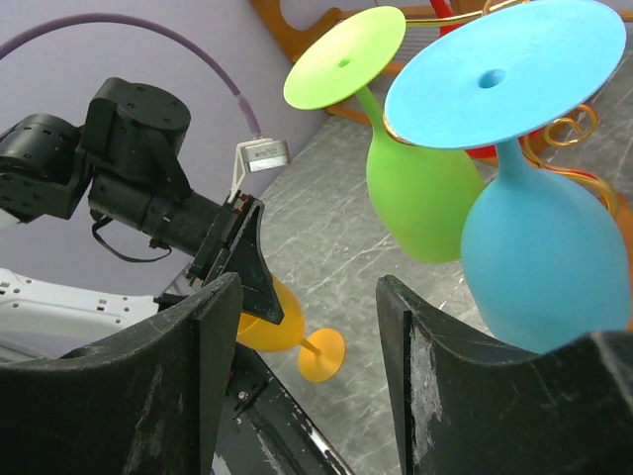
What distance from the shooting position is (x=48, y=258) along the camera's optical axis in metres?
0.681

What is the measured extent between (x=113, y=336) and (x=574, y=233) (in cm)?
18.0

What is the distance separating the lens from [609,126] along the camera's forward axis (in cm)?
49.2

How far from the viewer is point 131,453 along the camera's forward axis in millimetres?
68

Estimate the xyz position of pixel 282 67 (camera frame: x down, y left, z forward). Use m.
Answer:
(-0.345, 0.086, 0.801)

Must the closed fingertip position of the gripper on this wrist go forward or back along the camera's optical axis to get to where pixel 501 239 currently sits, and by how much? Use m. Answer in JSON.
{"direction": "forward", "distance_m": 0.030}

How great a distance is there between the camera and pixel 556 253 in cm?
17.1

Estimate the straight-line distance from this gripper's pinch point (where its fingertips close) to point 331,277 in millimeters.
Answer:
453

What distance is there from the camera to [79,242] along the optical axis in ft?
2.301

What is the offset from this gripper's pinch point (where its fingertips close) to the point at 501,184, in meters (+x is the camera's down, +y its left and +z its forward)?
(-0.040, -0.084, 0.027)

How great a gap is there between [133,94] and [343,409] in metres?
0.398

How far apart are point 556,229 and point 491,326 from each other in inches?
3.40

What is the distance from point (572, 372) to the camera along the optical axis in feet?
0.128

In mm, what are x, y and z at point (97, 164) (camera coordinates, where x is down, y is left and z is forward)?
(-58, 188, 319)

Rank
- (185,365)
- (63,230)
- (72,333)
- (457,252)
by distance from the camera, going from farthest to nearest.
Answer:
(63,230), (72,333), (457,252), (185,365)

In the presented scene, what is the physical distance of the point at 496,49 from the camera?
0.140m

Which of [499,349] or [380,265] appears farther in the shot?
[380,265]

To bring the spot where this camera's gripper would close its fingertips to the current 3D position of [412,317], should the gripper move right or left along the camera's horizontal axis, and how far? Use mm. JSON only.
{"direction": "right", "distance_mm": 25}

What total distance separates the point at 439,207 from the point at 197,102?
61.4cm

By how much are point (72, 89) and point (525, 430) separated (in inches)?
30.12

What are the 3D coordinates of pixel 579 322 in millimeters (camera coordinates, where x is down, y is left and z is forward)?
(44, -128, 193)

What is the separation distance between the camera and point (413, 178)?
0.255 m

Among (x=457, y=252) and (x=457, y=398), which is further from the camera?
(x=457, y=252)

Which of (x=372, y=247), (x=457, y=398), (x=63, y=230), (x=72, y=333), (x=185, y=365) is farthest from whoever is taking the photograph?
(x=63, y=230)

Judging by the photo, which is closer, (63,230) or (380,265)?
(380,265)

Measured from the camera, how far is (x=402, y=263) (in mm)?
543

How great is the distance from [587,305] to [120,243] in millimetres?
758
